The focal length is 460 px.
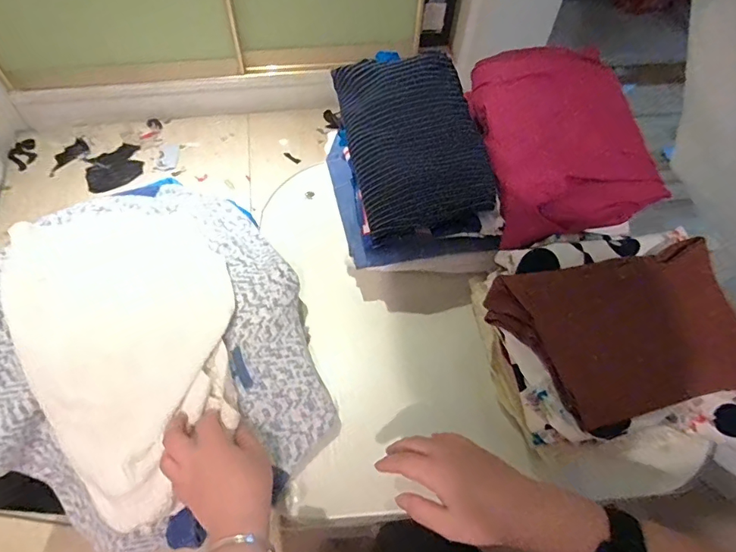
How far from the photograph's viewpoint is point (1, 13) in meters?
1.310

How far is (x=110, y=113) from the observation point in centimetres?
157.6

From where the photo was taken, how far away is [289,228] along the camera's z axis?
706 mm

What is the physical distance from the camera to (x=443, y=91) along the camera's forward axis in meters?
0.569

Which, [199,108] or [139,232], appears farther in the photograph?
[199,108]

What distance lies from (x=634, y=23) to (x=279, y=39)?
1.110m

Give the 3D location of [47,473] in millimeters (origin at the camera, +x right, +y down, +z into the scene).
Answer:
(-380, 234, 550)

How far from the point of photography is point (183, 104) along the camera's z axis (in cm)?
158.5

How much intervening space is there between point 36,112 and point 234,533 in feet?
5.337

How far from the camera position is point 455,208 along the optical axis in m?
0.564

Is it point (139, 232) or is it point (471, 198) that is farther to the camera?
point (139, 232)

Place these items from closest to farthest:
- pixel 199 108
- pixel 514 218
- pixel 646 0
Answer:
pixel 514 218 → pixel 646 0 → pixel 199 108

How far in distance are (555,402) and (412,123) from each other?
35.9cm

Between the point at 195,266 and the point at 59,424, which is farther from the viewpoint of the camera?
the point at 195,266

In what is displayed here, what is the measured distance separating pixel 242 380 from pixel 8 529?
0.827 m

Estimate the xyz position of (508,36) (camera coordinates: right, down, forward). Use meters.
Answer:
(0.418, -0.712, 1.378)

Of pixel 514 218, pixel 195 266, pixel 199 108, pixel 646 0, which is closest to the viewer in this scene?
pixel 514 218

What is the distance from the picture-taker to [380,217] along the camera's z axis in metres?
0.577

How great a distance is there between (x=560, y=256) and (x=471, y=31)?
1146 mm

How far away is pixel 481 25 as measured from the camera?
4.539 ft

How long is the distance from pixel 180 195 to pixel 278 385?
0.329m

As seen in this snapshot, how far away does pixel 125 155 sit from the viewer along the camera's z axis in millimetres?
1467

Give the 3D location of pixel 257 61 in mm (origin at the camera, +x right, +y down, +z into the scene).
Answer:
(-346, -670, 1453)
